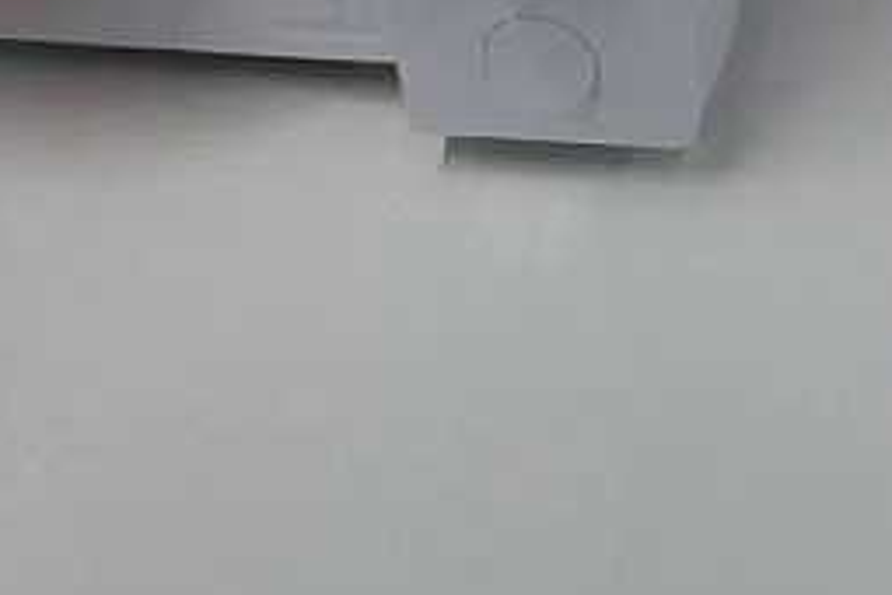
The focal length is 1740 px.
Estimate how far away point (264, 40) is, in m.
0.56
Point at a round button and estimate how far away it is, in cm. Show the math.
Position in the image: (543, 64)
Opposite edges: (487, 66), (599, 66)
Apparent size = 599 - 487 = 112 px
Physical size ~ 3.4 cm
Distance = focal length * physical size / apparent size = 1740 * 3.4 / 112 = 52.8 cm
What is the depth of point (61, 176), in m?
0.58
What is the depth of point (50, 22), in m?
0.58
